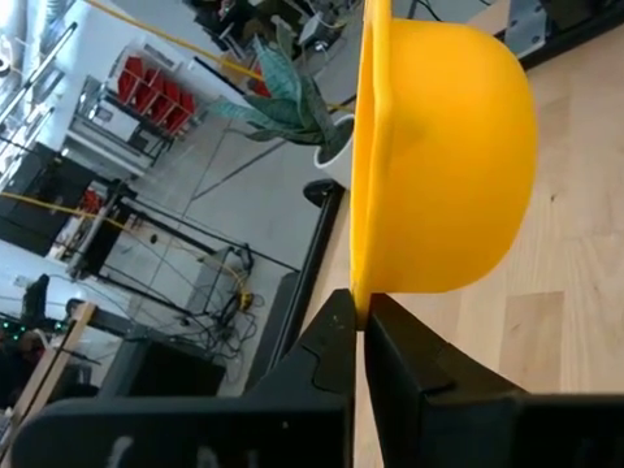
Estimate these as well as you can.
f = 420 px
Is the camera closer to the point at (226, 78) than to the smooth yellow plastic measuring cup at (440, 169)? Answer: no
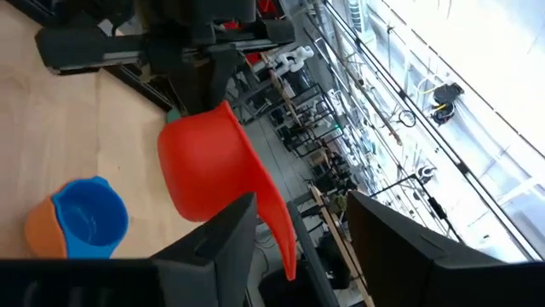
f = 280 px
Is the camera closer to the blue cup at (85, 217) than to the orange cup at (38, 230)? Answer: no
